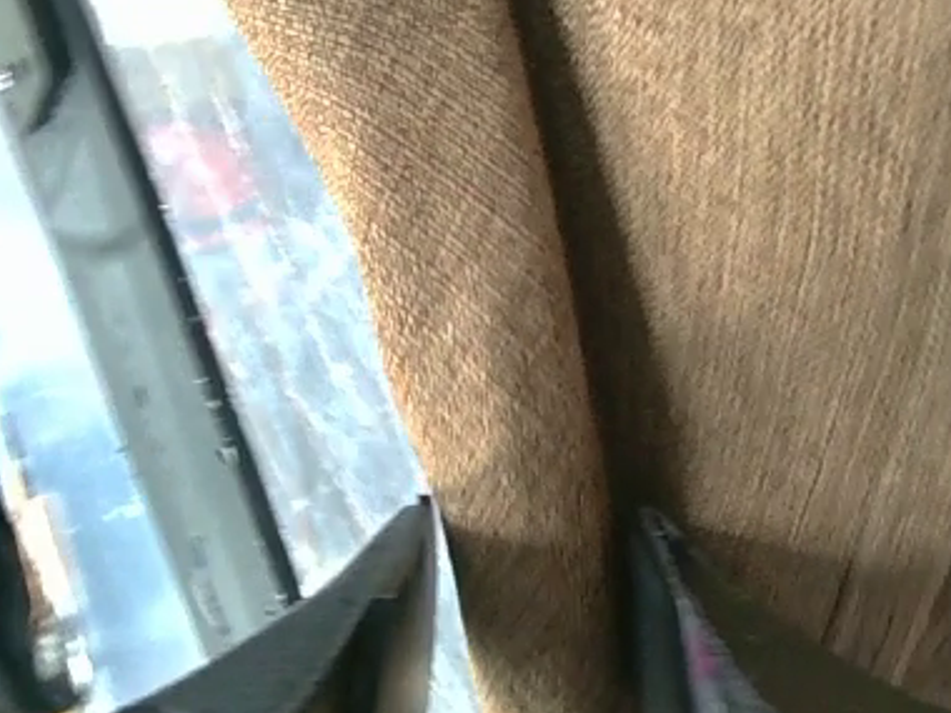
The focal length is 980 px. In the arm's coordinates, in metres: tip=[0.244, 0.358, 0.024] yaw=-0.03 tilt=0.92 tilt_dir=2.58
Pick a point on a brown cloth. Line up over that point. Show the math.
Brown cloth: pixel (717, 131)
Spot straight below the gripper: (530, 534)
Gap right in the picture ≈ 0.020 m
Gap up in the picture ≈ 0.061 m
Picture right, in the arm's axes = (cos(yaw), sin(yaw)) = (cos(-0.03), sin(-0.03)) = (1.000, -0.030)
Picture up, in the arm's axes = (-sin(yaw), cos(yaw)) = (0.030, 1.000)
Move = gap right · picture right + gap up · picture up = 0.020 · (1.000, -0.030) + 0.061 · (0.030, 1.000) = (0.022, 0.060) m
Goal = tip + move = (0.244, 0.358) + (0.022, 0.060) = (0.266, 0.418) m
Distance to move = √(0.022² + 0.060²) = 0.064 m
Lined up before moving (within 0.02 m)? 0.064 ≥ 0.02, so no
